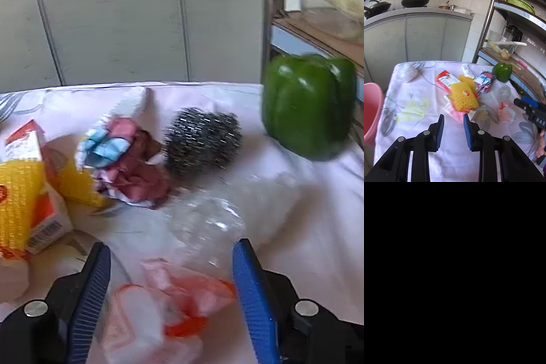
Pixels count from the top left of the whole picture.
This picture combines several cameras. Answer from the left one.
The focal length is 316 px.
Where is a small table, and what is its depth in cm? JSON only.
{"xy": [334, 250], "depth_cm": 19.0}
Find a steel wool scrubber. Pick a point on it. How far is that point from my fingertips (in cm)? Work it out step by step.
Where the fingertips would meet: pixel (173, 254), depth ≈ 12.9 cm
Steel wool scrubber: pixel (201, 140), depth ≈ 23.9 cm
Ahead = object depth - fingertip depth = 23.9 - 12.9 = 11.0 cm
Right of the fingertips ≈ 2.2 cm
Down from the fingertips ≈ -5.7 cm
Distance = sqrt(ahead^2 + right^2 + down^2) = sqrt(11.0^2 + 2.2^2 + (-5.7)^2) = 12.6 cm
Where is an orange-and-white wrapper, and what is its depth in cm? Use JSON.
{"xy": [165, 314], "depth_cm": 13.7}
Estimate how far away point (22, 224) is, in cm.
19.3
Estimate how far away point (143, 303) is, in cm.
13.5
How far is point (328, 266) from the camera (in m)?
0.182
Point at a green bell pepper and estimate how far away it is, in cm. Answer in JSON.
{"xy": [308, 104], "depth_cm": 22.0}
